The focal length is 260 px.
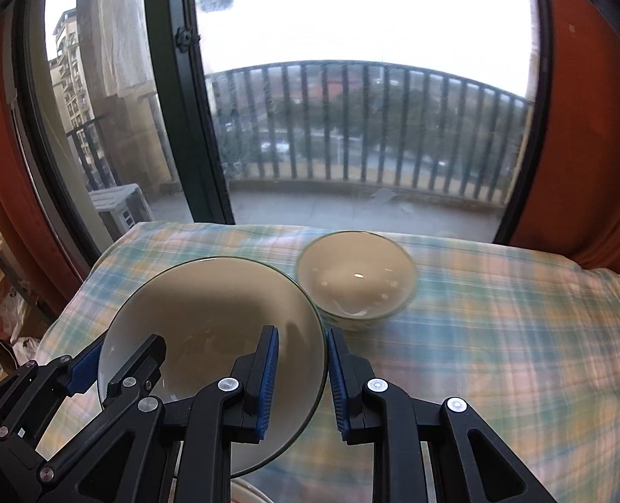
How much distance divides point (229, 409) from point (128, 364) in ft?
0.22

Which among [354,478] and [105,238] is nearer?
[354,478]

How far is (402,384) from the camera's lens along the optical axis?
0.755 feet

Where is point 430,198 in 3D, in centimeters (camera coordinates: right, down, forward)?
(26.8, -12.1, 53.7)

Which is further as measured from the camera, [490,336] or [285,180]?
[285,180]

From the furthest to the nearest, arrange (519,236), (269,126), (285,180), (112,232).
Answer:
(112,232) > (285,180) > (269,126) > (519,236)

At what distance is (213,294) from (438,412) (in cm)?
14.1

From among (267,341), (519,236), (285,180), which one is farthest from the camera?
(285,180)

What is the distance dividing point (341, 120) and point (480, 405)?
1.684ft

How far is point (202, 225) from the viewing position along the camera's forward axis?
1.486 feet

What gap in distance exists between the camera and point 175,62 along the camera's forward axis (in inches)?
14.33

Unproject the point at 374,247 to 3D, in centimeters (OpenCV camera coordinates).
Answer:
(7.5, -0.5, 30.2)

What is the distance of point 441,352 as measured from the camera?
9.96 inches

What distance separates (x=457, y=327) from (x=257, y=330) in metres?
0.25

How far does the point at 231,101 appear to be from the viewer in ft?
1.58

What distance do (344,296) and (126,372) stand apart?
0.24 m

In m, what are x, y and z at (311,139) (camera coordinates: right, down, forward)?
(0.005, -0.233, 0.515)

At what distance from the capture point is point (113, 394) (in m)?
0.07

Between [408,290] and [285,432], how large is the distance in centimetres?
18.3

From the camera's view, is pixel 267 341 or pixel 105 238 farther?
pixel 105 238

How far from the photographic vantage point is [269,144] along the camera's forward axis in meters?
0.54

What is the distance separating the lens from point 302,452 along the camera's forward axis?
0.18 m

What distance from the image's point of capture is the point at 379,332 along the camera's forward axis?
0.28m
